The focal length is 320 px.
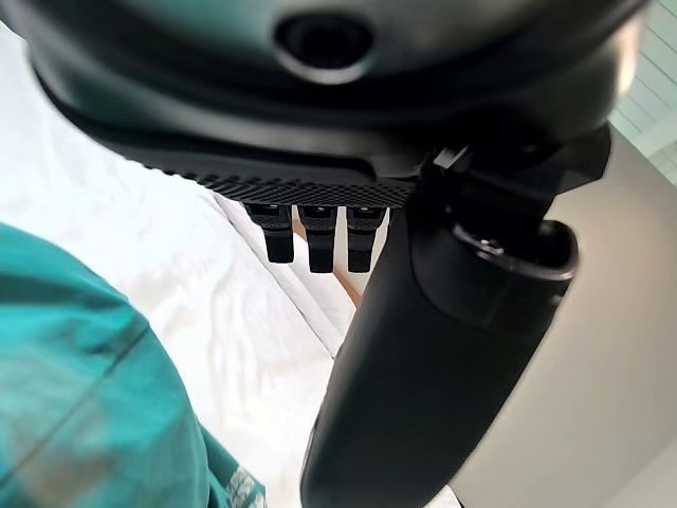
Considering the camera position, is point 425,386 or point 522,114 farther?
point 425,386

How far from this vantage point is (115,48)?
61mm

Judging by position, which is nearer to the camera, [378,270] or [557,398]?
[378,270]

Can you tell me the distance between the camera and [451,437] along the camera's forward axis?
8.5cm

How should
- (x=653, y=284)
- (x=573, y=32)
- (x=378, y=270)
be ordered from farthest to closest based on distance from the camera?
1. (x=653, y=284)
2. (x=378, y=270)
3. (x=573, y=32)

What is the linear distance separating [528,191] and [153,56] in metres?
0.078

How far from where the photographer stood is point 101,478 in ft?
0.361

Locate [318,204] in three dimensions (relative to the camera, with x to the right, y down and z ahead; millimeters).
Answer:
(-12, -21, 109)

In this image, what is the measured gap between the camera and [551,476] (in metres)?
1.015

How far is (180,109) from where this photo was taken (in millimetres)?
68

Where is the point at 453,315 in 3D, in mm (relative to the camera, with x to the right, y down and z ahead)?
(20, 10, 66)

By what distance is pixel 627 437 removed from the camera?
3.205 ft

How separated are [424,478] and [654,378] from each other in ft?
4.174

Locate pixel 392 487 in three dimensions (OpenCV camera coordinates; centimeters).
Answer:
(1.2, 6.6, 9.6)

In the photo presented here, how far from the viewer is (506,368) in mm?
74

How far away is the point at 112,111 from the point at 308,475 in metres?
0.116

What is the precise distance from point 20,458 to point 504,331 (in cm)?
14.5

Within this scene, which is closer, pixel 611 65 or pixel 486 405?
pixel 611 65

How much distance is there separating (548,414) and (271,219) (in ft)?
3.894

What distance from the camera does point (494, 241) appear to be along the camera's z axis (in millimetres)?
62

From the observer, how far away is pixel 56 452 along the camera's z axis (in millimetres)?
104

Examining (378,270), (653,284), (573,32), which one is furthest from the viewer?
(653,284)

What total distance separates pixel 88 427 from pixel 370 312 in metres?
0.118
